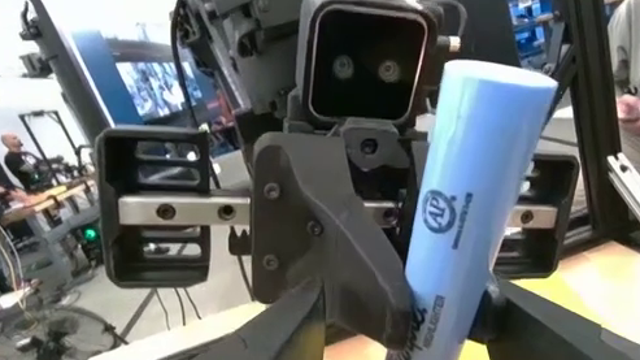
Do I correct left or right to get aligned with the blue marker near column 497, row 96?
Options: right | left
right
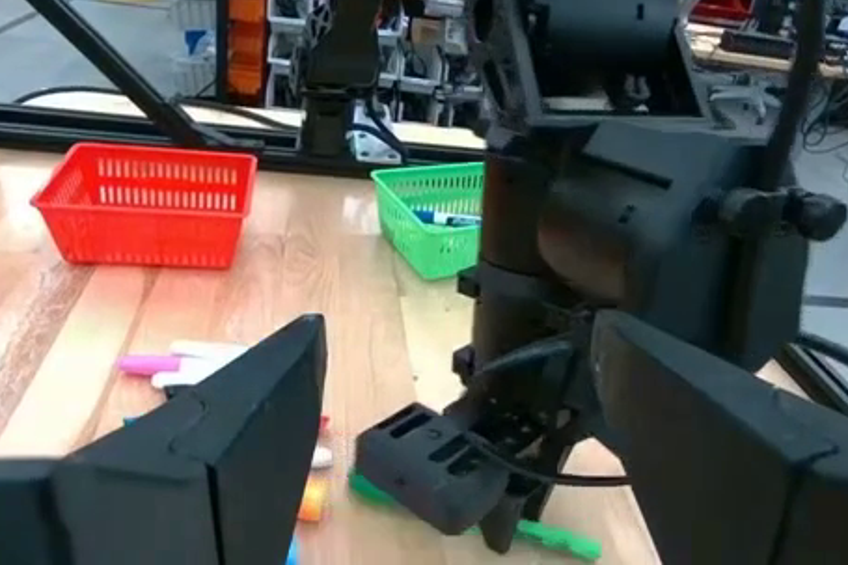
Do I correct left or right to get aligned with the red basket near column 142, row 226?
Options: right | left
left
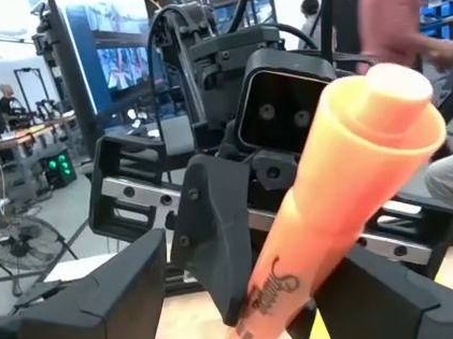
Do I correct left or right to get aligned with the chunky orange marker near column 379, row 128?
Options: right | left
right
